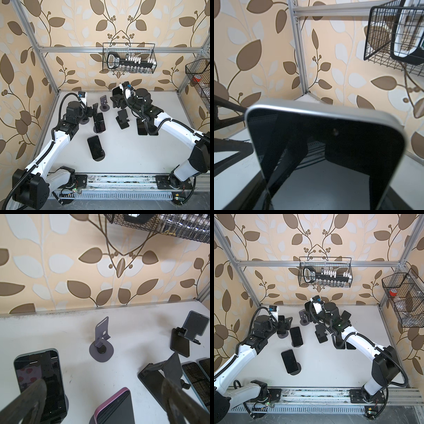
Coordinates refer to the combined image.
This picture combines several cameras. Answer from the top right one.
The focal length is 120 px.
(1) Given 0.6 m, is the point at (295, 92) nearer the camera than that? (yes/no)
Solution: No
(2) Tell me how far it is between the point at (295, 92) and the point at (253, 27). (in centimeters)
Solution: About 40.4 cm
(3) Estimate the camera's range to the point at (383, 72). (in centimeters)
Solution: About 39.9 cm
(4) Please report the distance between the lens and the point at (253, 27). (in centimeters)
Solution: About 49.1 cm
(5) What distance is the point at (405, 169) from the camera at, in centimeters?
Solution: About 39.6 cm
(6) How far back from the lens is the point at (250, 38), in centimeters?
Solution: About 50.1 cm
